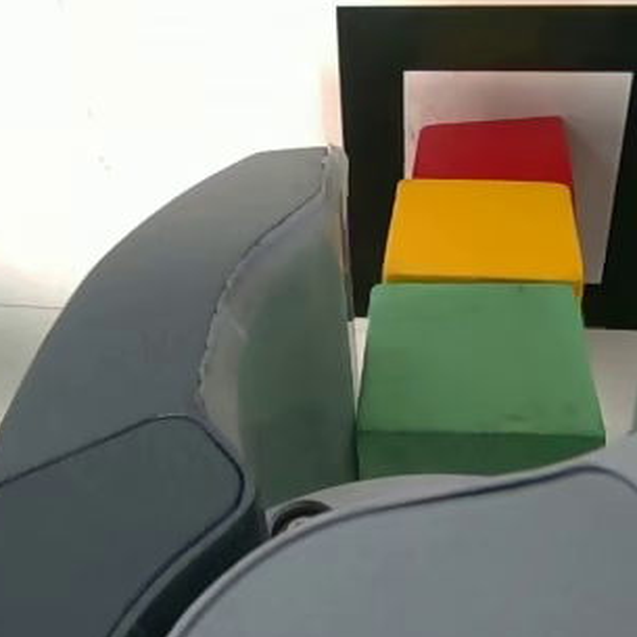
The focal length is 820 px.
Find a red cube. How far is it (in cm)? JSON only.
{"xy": [512, 147], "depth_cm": 21.6}
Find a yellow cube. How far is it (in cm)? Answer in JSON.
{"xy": [456, 230], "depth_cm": 17.9}
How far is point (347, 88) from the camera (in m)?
0.232
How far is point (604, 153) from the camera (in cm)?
23.2
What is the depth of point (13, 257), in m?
0.286
